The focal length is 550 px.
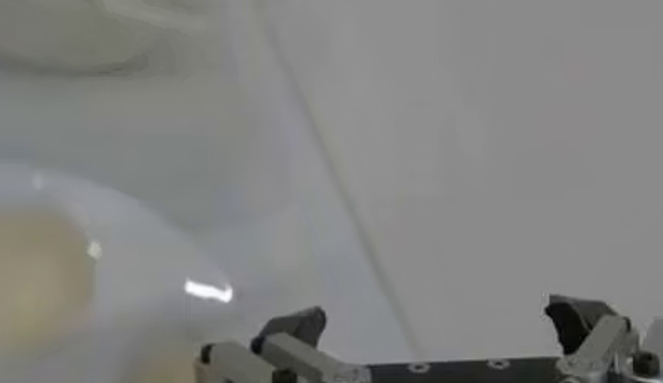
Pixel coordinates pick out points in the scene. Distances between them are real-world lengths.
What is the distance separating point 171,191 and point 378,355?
276 mm

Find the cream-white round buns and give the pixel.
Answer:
(9, 278)

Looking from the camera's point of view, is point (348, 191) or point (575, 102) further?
point (348, 191)

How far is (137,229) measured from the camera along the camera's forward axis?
1.424 feet

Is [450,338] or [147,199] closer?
[147,199]

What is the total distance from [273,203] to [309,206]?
0.06 m

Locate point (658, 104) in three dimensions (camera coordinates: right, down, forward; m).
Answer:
(0.277, -0.074, 0.430)

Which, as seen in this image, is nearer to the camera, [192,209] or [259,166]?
[192,209]

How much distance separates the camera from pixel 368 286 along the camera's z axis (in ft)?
2.12

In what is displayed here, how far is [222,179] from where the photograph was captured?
21.66 inches

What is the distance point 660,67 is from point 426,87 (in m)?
0.23

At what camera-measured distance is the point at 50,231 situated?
390 mm

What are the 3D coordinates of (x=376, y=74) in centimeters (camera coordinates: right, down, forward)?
(5.2, -13.0, 61.4)

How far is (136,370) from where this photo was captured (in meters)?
0.39

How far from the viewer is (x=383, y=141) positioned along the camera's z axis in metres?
0.62

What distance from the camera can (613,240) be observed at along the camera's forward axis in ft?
1.51

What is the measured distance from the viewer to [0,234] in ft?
1.20

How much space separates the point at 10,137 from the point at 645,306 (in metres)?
0.52
